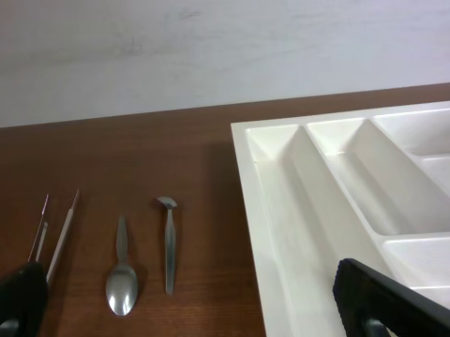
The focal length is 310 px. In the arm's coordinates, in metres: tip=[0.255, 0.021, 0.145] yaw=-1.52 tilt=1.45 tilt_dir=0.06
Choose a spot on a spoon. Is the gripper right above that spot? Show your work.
Spoon: pixel (122, 280)
Going straight down, the gripper lands: below the image
Gap right in the image ≈ -0.079 m
Gap up in the image ≈ 0.107 m
Image right, in the arm's axes = (cos(yaw), sin(yaw)) = (cos(-1.52), sin(-1.52)) = (0.051, -0.999)
Image up, in the arm's axes = (-sin(yaw), cos(yaw)) = (0.999, 0.051)
Move = gap right × image right + gap up × image up = -0.079 × (0.051, -0.999) + 0.107 × (0.999, 0.051) = (0.103, 0.084) m
New position = tip + move = (0.255, 0.021) + (0.103, 0.084) = (0.358, 0.105) m
Length of the move = √(0.103² + 0.084²) = 0.133 m
Lined up (within 0.02 m)? 0.133 ≥ 0.02, so no
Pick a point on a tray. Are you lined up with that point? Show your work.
Tray: pixel (366, 181)
Going straight down, the gripper lands: below the image
Gap right in the image ≈ 0.192 m
Gap up in the image ≈ 0.239 m
Image right, in the arm's axes = (cos(yaw), sin(yaw)) = (cos(-1.52), sin(-1.52)) = (0.051, -0.999)
Image up, in the arm's axes = (-sin(yaw), cos(yaw)) = (0.999, 0.051)
Move = gap right × image right + gap up × image up = 0.192 × (0.051, -0.999) + 0.239 × (0.999, 0.051) = (0.249, -0.180) m
New position = tip + move = (0.255, 0.021) + (0.249, -0.180) = (0.504, -0.159) m
Length of the move = √(0.249² + (-0.180)²) = 0.307 m
Lined up (within 0.02 m)? 0.307 ≥ 0.02, so no
